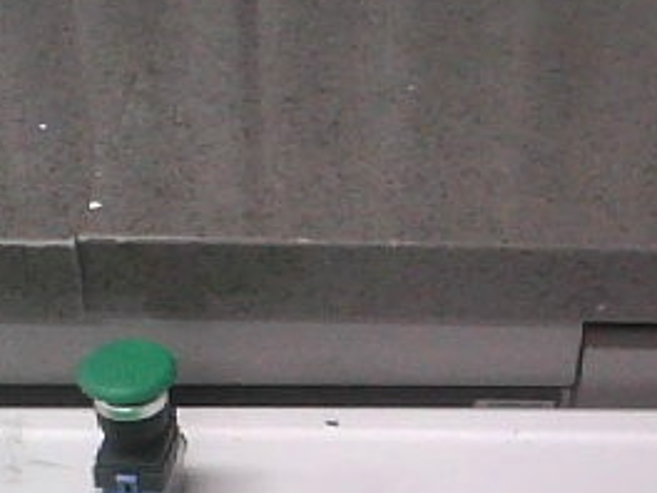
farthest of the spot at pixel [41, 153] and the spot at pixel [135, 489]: The spot at pixel [41, 153].
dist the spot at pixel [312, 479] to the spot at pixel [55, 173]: 186 millimetres.
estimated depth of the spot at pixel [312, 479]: 534 millimetres.
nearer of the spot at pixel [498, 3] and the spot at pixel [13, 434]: The spot at pixel [13, 434].
